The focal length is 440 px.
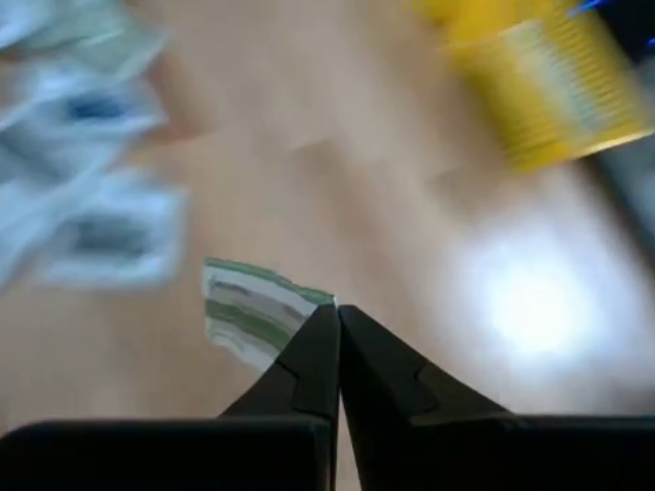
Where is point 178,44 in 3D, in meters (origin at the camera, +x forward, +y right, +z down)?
(0.250, -0.087, -0.117)

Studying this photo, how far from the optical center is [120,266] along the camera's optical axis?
0.189 m

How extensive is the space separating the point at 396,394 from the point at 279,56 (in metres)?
0.269

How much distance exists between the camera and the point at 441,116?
0.345 meters

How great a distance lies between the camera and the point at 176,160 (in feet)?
0.733

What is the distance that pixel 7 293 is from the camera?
0.166m

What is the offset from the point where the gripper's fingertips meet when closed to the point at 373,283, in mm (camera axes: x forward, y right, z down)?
(146, 22, 3)

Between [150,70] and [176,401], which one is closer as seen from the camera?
[176,401]

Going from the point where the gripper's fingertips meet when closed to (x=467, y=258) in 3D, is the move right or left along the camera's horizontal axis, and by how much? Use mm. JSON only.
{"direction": "right", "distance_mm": 89}

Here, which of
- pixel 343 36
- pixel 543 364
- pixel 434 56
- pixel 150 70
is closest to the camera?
pixel 150 70

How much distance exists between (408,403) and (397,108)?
29.2 cm

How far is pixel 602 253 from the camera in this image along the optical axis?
38.0cm

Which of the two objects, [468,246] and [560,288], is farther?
[560,288]

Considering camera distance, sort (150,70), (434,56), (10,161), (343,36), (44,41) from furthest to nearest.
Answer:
(434,56), (343,36), (150,70), (44,41), (10,161)

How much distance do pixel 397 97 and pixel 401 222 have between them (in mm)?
105

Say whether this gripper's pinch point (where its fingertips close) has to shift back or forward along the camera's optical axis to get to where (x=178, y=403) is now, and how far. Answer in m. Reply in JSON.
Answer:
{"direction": "forward", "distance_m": 0.073}

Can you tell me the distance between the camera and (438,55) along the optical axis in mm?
375

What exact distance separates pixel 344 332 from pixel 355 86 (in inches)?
10.14

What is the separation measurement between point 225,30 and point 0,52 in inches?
4.94

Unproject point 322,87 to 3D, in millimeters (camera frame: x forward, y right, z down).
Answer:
(295, -4, -105)

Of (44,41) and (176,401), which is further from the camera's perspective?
(44,41)

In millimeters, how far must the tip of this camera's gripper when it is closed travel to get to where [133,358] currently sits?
114

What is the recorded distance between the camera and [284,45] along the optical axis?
0.958 feet

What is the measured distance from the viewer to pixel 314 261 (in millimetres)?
241

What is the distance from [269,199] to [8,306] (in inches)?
5.13

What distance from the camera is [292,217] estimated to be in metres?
0.245

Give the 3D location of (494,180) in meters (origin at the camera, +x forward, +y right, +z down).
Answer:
(0.347, 0.128, -0.050)
